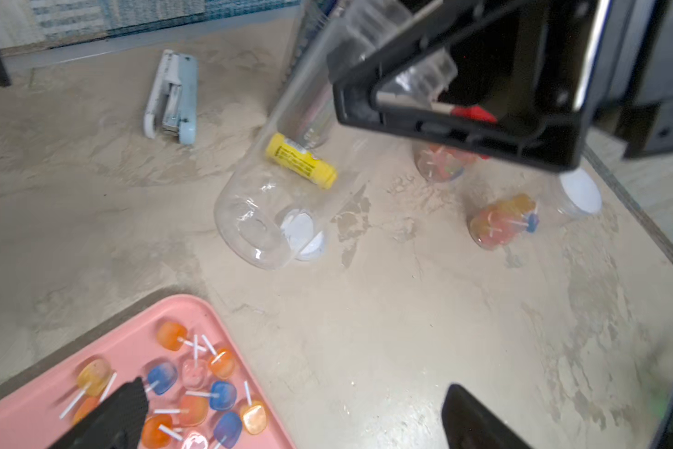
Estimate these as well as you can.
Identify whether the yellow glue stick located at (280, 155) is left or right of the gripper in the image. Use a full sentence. In this image, the yellow glue stick located at (280, 155) sits on the gripper's left.
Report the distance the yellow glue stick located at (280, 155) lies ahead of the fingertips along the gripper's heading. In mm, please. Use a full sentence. The remaining forward travel before the fingers are even with the yellow glue stick located at (280, 155) is 285 millimeters.
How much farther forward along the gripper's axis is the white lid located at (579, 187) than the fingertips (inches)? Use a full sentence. The along-axis distance from the fingertips to the white lid located at (579, 187) works out to 9.2 inches.
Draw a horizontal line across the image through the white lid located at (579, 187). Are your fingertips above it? No.
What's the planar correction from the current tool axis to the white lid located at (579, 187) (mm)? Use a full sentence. Aligning the claw with the white lid located at (579, 187) in the tool frame takes 291 millimeters to the right and 21 millimeters down.
